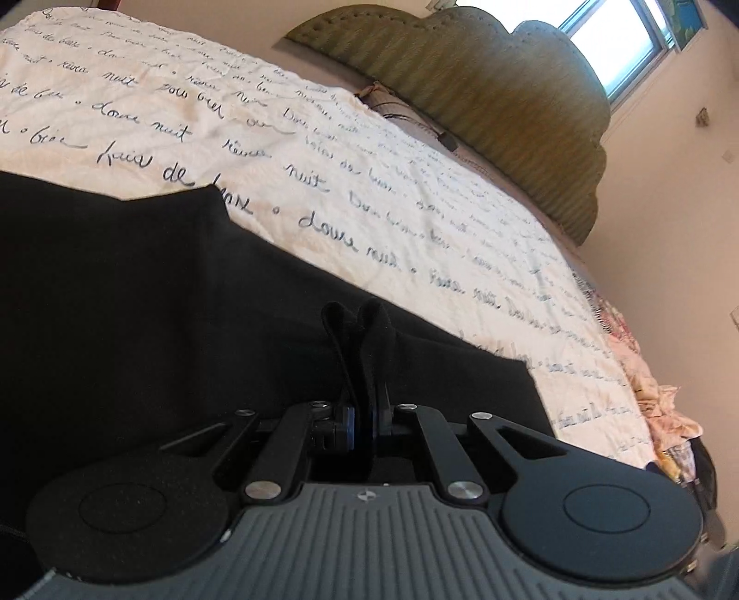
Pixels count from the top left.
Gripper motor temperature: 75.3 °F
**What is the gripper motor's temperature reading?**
75.3 °F

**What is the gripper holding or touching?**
Black fabric

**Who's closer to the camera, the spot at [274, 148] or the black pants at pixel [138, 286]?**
the black pants at pixel [138, 286]

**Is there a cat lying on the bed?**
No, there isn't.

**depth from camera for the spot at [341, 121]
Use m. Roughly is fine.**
0.43 m

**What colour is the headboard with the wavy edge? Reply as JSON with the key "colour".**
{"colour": "olive green"}

